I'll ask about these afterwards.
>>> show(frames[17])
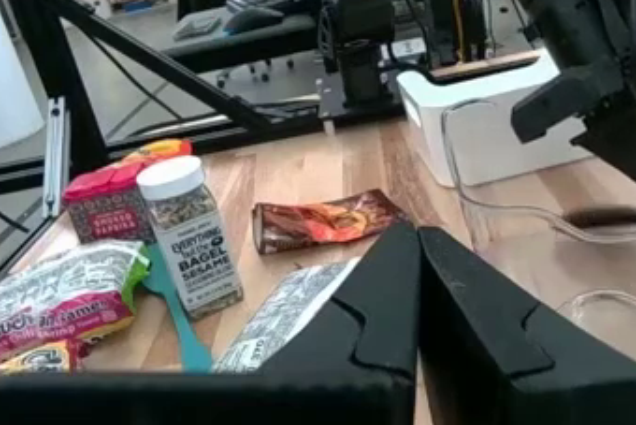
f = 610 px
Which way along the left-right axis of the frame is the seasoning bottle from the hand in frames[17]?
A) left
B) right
A)
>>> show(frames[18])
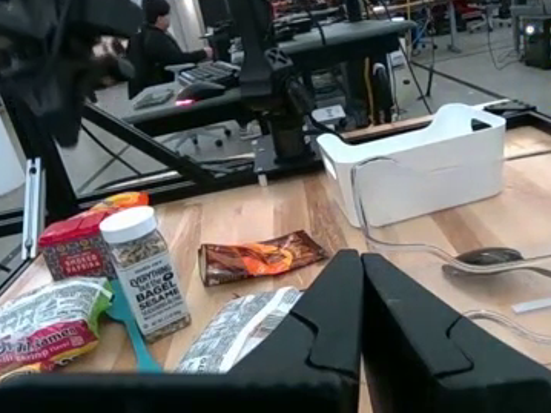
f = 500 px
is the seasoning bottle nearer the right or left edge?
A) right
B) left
B)
